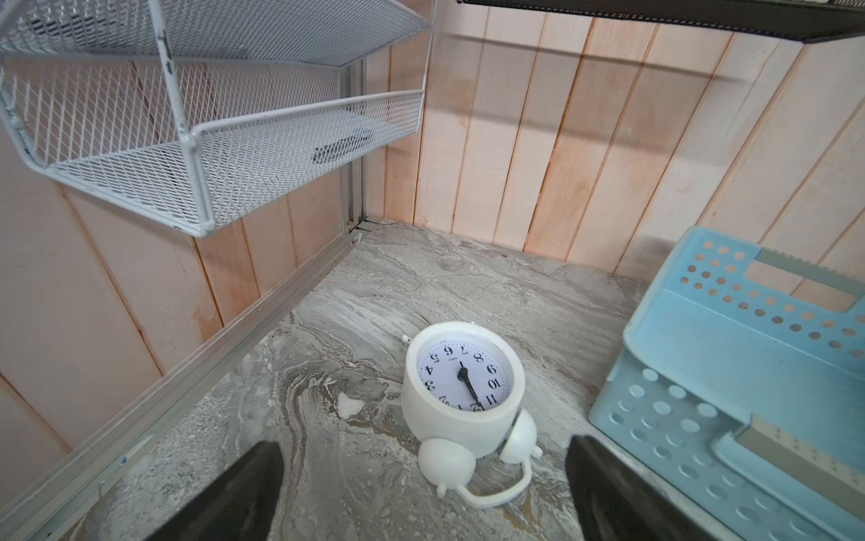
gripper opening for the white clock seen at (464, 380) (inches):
3.1
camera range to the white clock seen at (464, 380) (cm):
22.4
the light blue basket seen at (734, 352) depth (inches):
12.8
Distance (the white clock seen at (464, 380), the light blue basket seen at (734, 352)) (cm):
32.1
